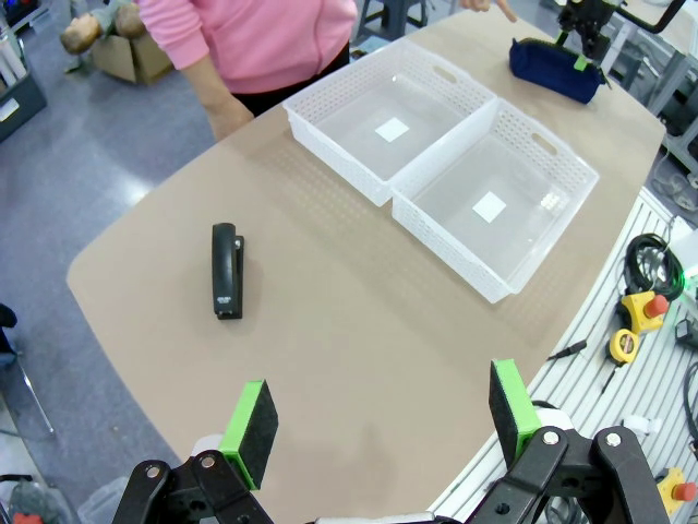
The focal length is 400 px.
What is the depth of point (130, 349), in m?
0.47
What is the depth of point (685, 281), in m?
0.67
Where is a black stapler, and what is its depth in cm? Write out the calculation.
Position in the image: (226, 245)
Endpoints: (227, 223), (227, 318)
Apparent span = 318 − 223 = 95 px
Real span ≈ 12.0 cm
Depth = focal length × real span ÷ apparent span = 400 × 12.0 ÷ 95 = 50.5 cm
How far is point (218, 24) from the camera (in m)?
0.58
